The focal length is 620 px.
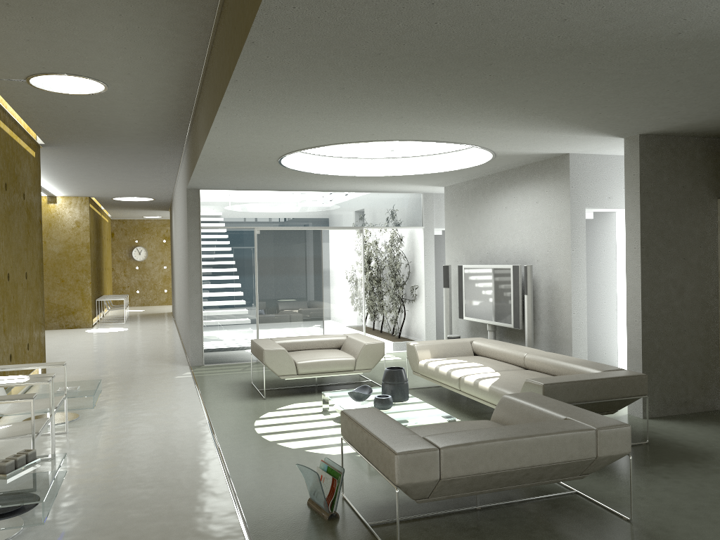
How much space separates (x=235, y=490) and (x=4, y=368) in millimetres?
2815

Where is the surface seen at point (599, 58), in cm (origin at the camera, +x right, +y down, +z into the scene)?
(138, -123, 360)

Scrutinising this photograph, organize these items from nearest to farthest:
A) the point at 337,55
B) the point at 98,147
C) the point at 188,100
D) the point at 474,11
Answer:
the point at 474,11 → the point at 337,55 → the point at 188,100 → the point at 98,147

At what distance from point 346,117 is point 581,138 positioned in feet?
8.17

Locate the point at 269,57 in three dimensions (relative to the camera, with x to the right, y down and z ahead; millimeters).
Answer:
(-504, -1186, 3478)

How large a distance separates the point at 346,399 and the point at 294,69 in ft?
11.3

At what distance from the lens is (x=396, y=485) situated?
319 centimetres

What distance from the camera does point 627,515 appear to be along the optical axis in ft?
12.2

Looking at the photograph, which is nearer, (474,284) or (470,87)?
(470,87)

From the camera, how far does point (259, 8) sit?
281 centimetres

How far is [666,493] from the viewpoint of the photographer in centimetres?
406

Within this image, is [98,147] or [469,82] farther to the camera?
[98,147]

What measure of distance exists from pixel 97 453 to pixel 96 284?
13.0 metres

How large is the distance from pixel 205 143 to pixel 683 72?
4.05 metres

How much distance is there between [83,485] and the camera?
442cm

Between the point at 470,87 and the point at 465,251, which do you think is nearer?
the point at 470,87

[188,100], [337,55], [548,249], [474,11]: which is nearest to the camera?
[474,11]

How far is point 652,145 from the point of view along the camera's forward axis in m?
5.94

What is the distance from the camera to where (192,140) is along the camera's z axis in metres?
7.79

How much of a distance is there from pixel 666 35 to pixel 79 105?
5.84 meters

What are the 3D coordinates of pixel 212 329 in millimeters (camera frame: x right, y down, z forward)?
(-2266, 914, 9592)

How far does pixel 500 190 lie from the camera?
8266 millimetres

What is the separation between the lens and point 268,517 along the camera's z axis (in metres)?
3.81
